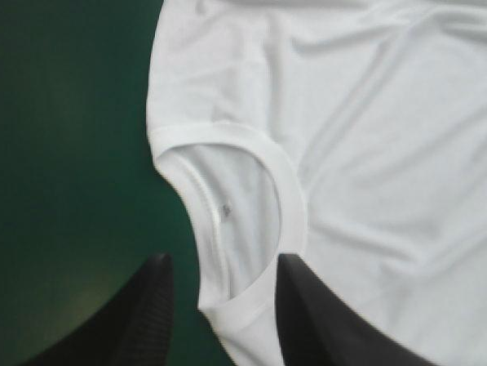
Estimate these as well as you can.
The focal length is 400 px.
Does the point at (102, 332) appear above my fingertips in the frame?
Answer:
No.
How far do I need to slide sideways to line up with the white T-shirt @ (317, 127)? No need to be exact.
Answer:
Right 8 centimetres.
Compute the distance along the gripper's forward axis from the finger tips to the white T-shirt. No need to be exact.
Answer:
25 centimetres.
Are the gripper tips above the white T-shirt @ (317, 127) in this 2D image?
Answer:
No.
